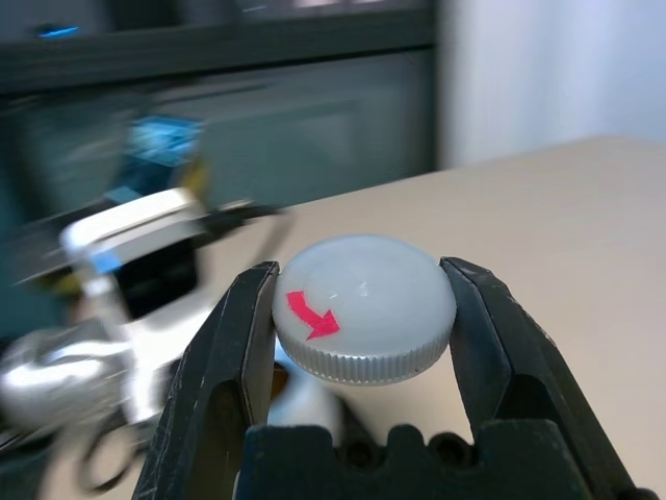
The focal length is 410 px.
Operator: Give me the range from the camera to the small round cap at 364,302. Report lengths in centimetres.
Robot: 11.3
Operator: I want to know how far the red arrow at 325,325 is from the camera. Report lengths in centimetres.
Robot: 10.8
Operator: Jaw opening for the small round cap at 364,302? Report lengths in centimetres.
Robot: 5.0
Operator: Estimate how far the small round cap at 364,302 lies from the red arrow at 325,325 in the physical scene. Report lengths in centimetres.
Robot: 1.3
